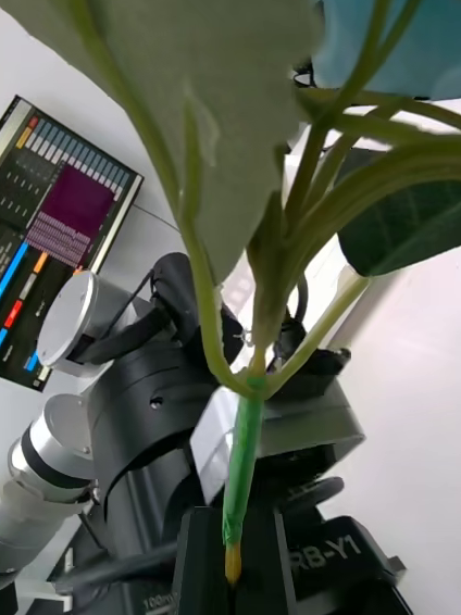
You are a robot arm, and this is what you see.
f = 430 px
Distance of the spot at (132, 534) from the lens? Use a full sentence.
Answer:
Seen from the camera, the spot at (132, 534) lies at a depth of 0.157 meters.
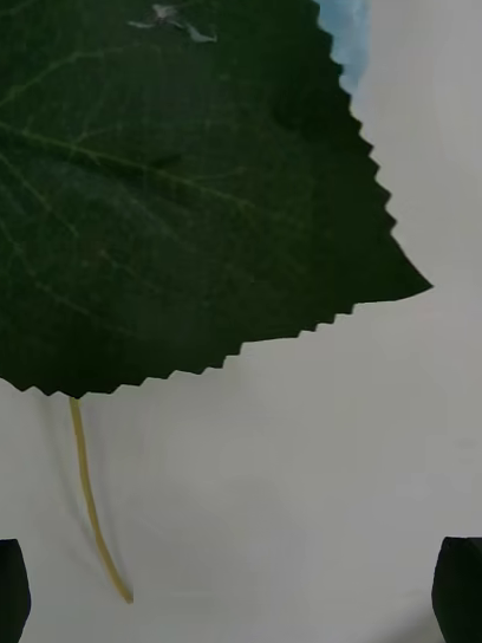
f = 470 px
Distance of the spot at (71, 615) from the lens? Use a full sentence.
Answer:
Seen from the camera, the spot at (71, 615) lies at a depth of 0.215 meters.
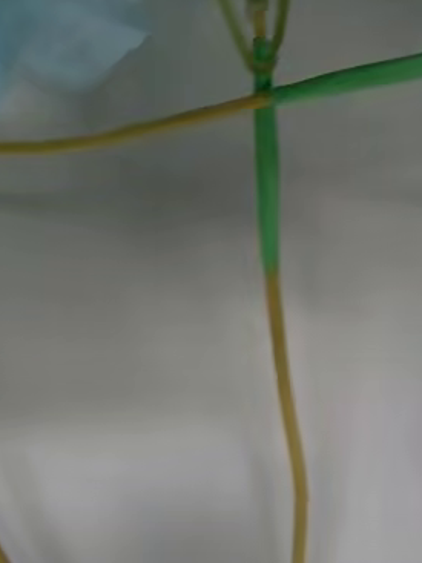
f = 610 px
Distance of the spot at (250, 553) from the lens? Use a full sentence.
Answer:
Seen from the camera, the spot at (250, 553) lies at a depth of 0.170 meters.
